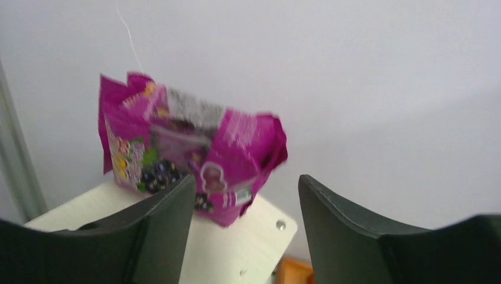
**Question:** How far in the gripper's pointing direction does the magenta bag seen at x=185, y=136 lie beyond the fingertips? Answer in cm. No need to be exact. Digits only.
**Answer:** 5

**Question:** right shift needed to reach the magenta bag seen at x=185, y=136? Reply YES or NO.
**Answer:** NO

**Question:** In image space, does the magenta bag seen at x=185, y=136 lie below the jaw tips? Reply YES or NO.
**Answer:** NO

